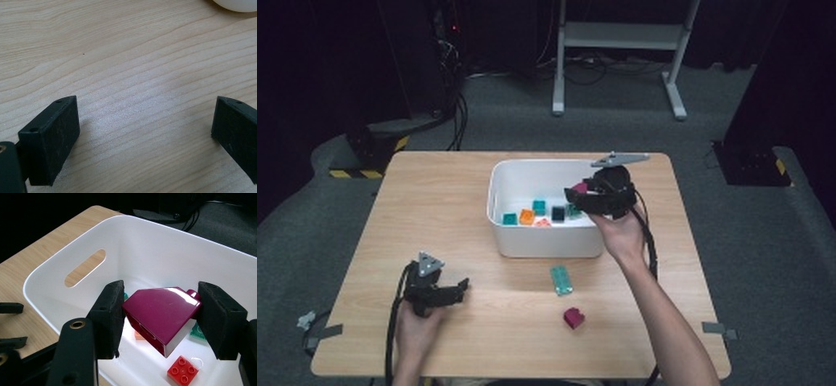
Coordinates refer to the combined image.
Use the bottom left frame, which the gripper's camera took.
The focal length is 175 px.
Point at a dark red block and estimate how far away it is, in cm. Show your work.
Position in the image: (161, 311)
Edges: (142, 289), (188, 331)
Span in the image = √((188 − 142)² + (331 − 289)²) = 62 px
True span ≈ 3.5 cm
Depth = focal length × true span ÷ span in the image = 175 × 3.5 ÷ 62 = 9.9 cm
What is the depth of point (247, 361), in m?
0.070
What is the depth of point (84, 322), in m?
0.070
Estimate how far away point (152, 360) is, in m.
0.271
